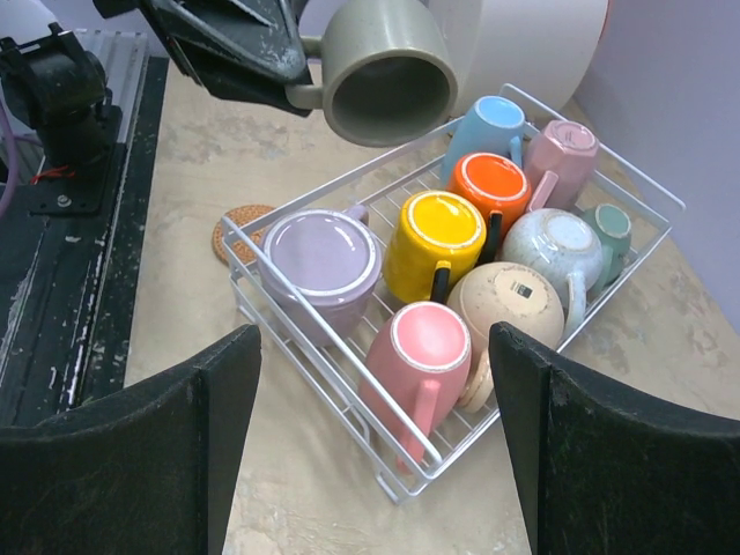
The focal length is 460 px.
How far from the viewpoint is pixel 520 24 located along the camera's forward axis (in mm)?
549

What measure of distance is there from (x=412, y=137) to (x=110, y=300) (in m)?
0.377

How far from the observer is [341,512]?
38.1 centimetres

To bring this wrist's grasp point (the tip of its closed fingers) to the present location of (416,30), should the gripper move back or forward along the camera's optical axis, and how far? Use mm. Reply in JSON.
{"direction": "forward", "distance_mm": 53}

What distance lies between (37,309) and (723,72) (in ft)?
2.748

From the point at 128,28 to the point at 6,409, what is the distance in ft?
2.040

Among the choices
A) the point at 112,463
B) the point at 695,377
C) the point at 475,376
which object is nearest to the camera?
the point at 112,463

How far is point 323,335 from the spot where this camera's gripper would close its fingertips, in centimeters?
23.4

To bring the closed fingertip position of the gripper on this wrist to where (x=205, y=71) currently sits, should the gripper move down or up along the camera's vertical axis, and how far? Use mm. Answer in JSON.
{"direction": "up", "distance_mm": 133}

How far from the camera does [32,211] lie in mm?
495

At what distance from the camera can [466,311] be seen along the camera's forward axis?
0.374 meters

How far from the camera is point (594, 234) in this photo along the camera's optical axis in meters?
0.435

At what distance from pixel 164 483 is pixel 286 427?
34.9 centimetres

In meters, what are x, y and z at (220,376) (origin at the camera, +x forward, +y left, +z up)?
(0.111, 0.039, -0.023)

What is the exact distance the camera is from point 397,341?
12.39 inches

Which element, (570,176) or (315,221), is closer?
(315,221)

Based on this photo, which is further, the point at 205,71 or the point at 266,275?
the point at 266,275

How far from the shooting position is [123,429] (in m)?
0.070

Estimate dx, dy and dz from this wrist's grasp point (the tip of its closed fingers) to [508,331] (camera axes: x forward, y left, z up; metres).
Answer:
(-0.017, -0.039, 0.002)

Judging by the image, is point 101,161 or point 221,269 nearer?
point 221,269

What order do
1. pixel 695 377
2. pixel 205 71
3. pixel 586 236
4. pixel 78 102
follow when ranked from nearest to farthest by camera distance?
pixel 205 71, pixel 586 236, pixel 78 102, pixel 695 377

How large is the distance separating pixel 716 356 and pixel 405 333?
44.7cm

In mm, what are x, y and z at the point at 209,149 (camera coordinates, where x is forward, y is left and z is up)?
(612, 227, 181)

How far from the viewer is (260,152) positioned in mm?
623

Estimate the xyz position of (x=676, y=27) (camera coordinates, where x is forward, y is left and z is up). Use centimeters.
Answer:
(62.9, -42.0, 36.0)

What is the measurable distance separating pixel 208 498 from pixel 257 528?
1.010 ft

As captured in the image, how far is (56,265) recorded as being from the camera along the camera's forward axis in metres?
0.469
